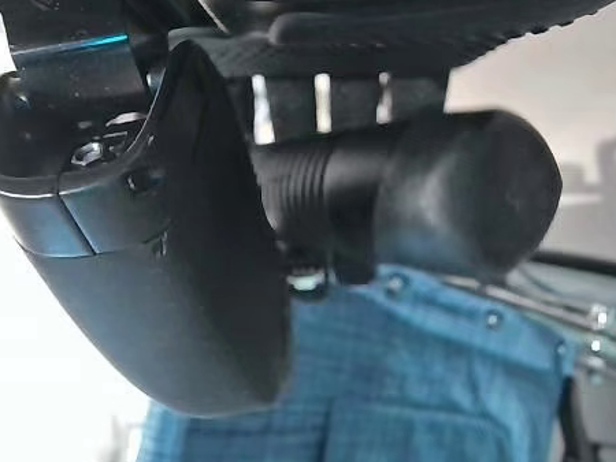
Is point (144, 338) less than 3 cm from the camera? Write 1 for yes and 0 for no.
=> 0
Is point (318, 185) less than 20 cm from the camera? Write 1 for yes and 0 for no.
=> 1
Is point (479, 208) less than 5.5 cm from the camera? Write 1 for yes and 0 for no.
=> 0
Is point (108, 284) less than 3 cm from the camera? Write 1 for yes and 0 for no.
=> 0
